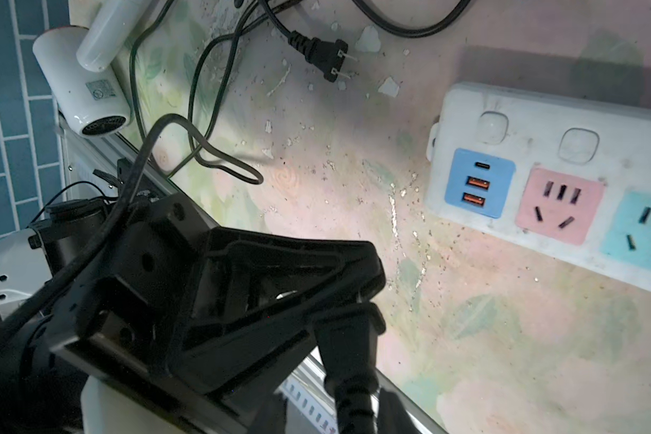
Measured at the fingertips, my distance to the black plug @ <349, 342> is 2.4 cm.
